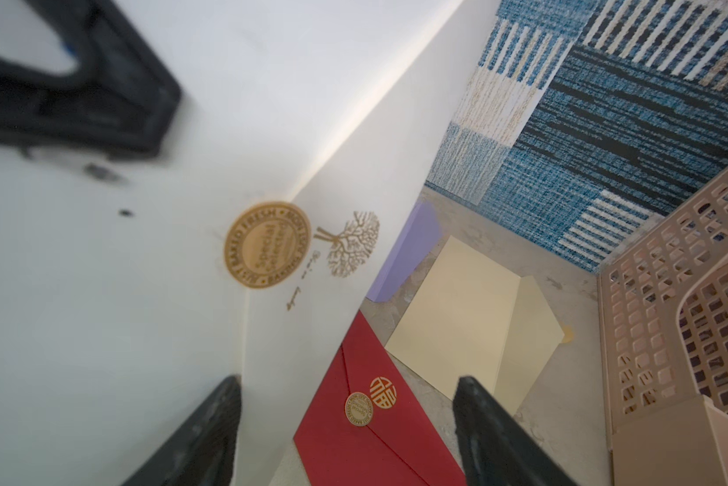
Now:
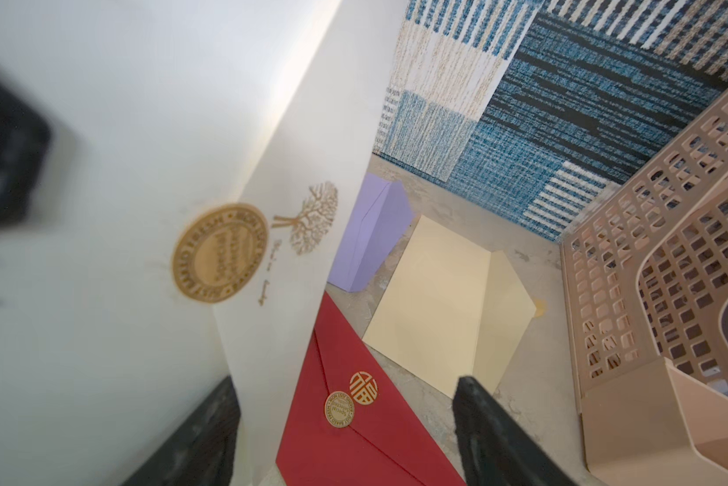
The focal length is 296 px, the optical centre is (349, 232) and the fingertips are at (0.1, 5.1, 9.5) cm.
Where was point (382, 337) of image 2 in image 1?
[404, 347]
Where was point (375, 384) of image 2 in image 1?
[395, 390]
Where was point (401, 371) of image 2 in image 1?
[421, 382]
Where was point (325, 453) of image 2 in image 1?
[343, 448]
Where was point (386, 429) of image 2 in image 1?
[402, 433]
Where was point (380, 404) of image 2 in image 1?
[398, 410]
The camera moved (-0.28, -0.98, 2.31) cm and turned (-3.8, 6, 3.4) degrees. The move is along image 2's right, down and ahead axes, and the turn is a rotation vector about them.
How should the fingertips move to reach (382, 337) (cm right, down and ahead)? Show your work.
Match in image 1: (404, 347)
Lens distortion: small
With the camera's turn undone = (404, 347) rotated by (3.8, -6, -3.4) degrees = (377, 321)
Disparity in y = 321 − 337 = -16 px
Pixels from centre = 321 − 232 = 89 px
Depth = (focal length × move down − pixels from centre × move ahead) / disparity = (296 × (-0.98) − 89 × 2.31) / (-16) = (-290.08 − 205.59) / (-16) = -495.67 / (-16) = 31.0 cm
Right of the camera ≈ 3.5 cm
Down from the camera ≈ 10.2 cm
From the fingertips = (right, down, depth) − fingertips = (3.5, 10.2, 31.0) − (0.1, 5.1, 9.5) = (3.4, 5.1, 21.5) cm
If I closed now, would that point be between the fingertips? no
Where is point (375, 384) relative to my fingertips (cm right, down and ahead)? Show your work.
Match in image 1: (395, 390)
Lens distortion: small
With the camera's turn undone = (395, 390) rotated by (3.8, -6, -3.4) degrees = (371, 362)
Disparity in y = 362 − 384 = -22 px
Pixels from centre = 362 − 232 = 130 px
Depth = (focal length × move down − pixels from centre × move ahead) / disparity = (296 × (-0.98) − 130 × 2.31) / (-22) = (-290.08 − 300.3) / (-22) = -590.38 / (-22) = 26.8 cm
Right of the camera ≈ 2.4 cm
Down from the camera ≈ 12.8 cm
From the fingertips = (right, down, depth) − fingertips = (2.4, 12.8, 26.8) − (0.1, 5.1, 9.5) = (2.3, 7.7, 17.3) cm
If I closed now, would that point be between the fingertips? no
